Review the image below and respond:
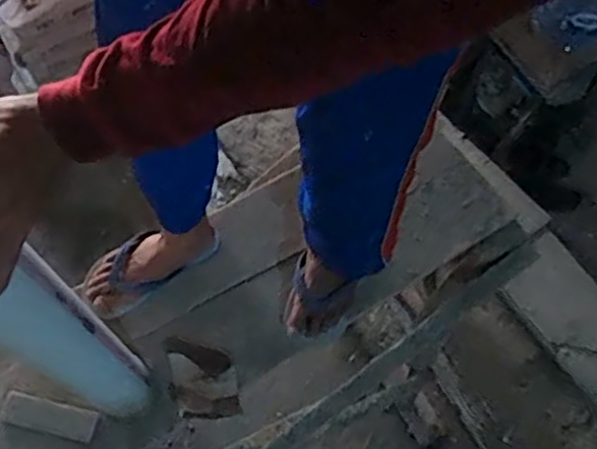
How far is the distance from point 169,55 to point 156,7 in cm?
25.5

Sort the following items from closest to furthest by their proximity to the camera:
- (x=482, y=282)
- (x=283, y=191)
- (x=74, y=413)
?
(x=74, y=413), (x=283, y=191), (x=482, y=282)

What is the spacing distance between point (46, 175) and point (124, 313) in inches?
27.78

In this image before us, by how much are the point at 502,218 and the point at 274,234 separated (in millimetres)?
431

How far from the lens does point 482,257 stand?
1349 mm

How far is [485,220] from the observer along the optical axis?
48.97 inches

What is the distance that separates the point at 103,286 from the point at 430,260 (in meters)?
0.585

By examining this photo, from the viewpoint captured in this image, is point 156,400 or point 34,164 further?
point 156,400

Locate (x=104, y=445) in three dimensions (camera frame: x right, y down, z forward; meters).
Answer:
(-0.313, 0.354, 1.029)

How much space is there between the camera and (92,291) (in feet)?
3.593

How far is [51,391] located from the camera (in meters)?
1.063

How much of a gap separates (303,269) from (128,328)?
314mm

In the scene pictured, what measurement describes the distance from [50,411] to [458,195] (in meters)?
0.809

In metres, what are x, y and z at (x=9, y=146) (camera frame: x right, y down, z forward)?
(-0.184, -0.049, 0.411)

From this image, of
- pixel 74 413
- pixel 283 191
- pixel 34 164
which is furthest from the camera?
pixel 283 191

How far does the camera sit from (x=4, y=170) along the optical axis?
0.407 m

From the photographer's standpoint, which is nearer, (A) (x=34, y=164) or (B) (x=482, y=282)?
(A) (x=34, y=164)

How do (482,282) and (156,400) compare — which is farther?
(482,282)

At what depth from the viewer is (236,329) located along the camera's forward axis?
1124mm

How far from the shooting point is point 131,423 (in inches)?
41.20

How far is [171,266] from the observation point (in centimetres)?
113.7

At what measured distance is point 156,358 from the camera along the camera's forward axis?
1091 mm

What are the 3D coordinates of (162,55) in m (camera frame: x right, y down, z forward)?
(-0.084, -0.102, 0.404)
